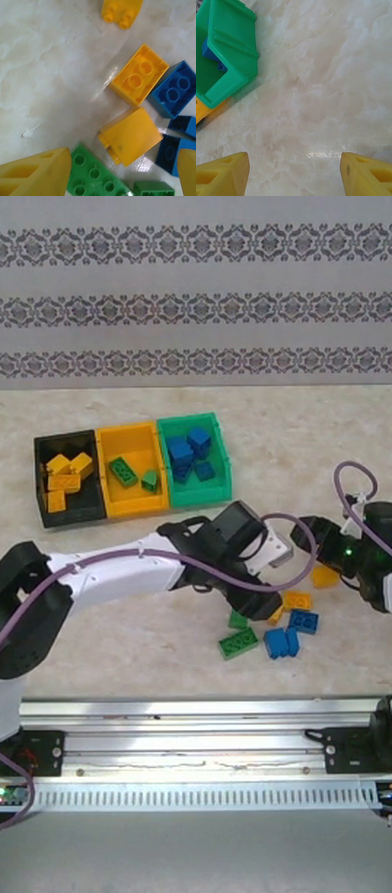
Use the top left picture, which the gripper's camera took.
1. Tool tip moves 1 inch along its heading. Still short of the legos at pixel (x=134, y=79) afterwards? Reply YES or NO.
YES.
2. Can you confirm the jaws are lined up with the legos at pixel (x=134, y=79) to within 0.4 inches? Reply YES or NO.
NO.
